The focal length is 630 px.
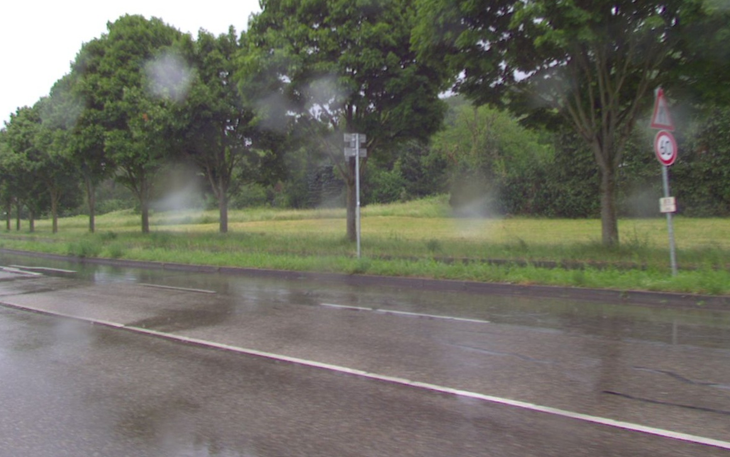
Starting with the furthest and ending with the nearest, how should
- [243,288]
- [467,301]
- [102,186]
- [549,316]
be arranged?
[102,186], [243,288], [467,301], [549,316]

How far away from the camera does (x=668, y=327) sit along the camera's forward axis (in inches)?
426

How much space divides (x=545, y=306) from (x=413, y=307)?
9.96 feet

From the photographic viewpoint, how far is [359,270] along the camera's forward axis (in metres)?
14.4

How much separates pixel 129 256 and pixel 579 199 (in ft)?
113

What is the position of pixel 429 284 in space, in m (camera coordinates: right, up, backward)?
(1.30, -1.11, -13.09)

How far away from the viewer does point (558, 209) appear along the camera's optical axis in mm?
47865

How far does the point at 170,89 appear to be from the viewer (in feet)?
93.1

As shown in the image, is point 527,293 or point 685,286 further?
point 527,293

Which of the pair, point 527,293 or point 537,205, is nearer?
point 527,293

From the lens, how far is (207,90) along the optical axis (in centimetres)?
2674

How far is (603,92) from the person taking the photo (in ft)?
52.1

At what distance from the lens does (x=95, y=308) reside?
10634mm

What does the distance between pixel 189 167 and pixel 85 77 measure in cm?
937

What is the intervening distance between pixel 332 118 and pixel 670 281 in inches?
495

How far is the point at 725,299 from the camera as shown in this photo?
9.87 meters

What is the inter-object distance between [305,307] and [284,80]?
9135 mm

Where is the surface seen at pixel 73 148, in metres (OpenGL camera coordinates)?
(-16.47, 4.34, -34.28)

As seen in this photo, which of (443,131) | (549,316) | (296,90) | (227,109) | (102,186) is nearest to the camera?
(549,316)

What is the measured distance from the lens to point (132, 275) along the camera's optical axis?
71.1ft

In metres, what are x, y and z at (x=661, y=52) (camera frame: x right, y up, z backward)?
(7.34, 4.24, -15.85)

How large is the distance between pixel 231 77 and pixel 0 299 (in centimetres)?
1748

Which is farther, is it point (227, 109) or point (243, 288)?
point (227, 109)
